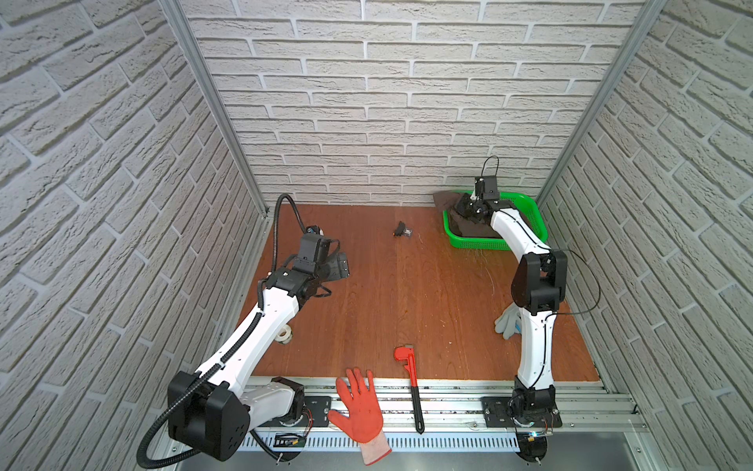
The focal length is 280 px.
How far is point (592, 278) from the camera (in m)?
0.93
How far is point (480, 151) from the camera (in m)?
1.07
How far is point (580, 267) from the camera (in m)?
1.00
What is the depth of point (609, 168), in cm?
87.0
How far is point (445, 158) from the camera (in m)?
1.09
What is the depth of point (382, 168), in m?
1.13
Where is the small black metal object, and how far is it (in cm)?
(401, 230), 114.7 cm
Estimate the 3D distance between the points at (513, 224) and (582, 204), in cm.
47.0
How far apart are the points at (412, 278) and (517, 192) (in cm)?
60.1
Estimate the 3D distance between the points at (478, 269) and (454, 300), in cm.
16.7
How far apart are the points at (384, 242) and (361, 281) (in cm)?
19.0
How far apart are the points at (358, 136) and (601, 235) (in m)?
0.87
